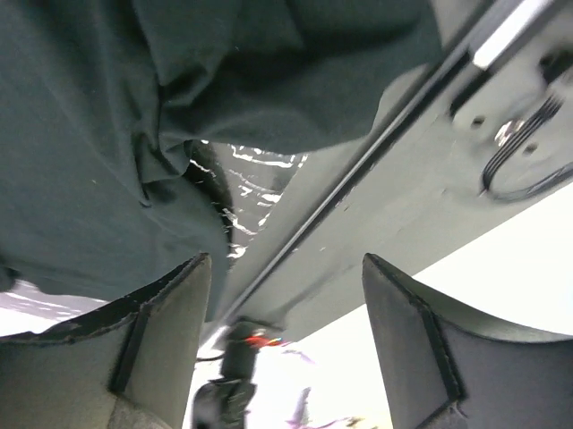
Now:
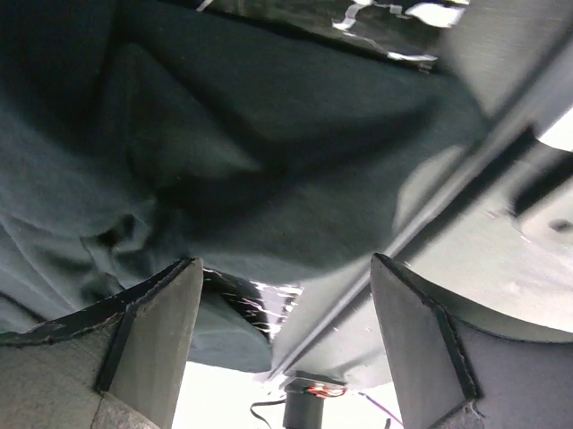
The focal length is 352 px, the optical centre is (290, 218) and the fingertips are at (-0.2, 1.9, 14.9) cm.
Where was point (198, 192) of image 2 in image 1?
[244, 64]
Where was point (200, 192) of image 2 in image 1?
[246, 64]
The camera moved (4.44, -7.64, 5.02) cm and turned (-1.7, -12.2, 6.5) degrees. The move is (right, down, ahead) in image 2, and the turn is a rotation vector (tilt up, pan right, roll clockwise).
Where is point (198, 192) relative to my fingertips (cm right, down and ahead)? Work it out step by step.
Same point in image 1: (244, 64)
Lens distortion: small
Without the rotation = (244, 64) rotated by (1.7, 12.2, -6.5) degrees = (301, 55)
Parallax in y = 55 − 192 = -137 px
Pixels from centre = 55 − 218 = -163 px
Depth = (focal length × move down − pixels from centre × move ahead) ÷ parallax = (352 × (-7.64) − (-163) × 5.02) ÷ (-137) = (-2689.28 − (-818.26)) ÷ (-137) = -1871.02 ÷ (-137) = 13.7 cm
Right of the camera = (x − centre x) × depth ÷ focal length = (198 − 290) × 13.7 ÷ 352 = -3.6 cm
Down from the camera = (y − centre y) × depth ÷ focal length = (192 − 218) × 13.7 ÷ 352 = -1.0 cm
Offset = (right, down, depth) − fingertips = (-3.6, -1.0, 13.7) − (-0.2, 1.9, 14.9) = (-3.4, -2.9, -1.2) cm
Between the fingers? no
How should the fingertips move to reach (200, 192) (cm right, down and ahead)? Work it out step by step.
Same point in image 1: (246, 64)
Lens distortion: small
Without the rotation = (246, 64) rotated by (1.7, 12.2, -6.5) degrees = (303, 55)
Parallax in y = 55 − 192 = -137 px
Pixels from centre = 55 − 218 = -163 px
Depth = (focal length × move down − pixels from centre × move ahead) ÷ parallax = (352 × (-7.64) − (-163) × 5.02) ÷ (-137) = (-2689.28 − (-818.26)) ÷ (-137) = -1871.02 ÷ (-137) = 13.7 cm
Right of the camera = (x − centre x) × depth ÷ focal length = (200 − 290) × 13.7 ÷ 352 = -3.5 cm
Down from the camera = (y − centre y) × depth ÷ focal length = (192 − 218) × 13.7 ÷ 352 = -1.0 cm
Offset = (right, down, depth) − fingertips = (-3.5, -1.0, 13.7) − (-0.2, 1.9, 14.9) = (-3.3, -2.9, -1.2) cm
Between the fingers? no
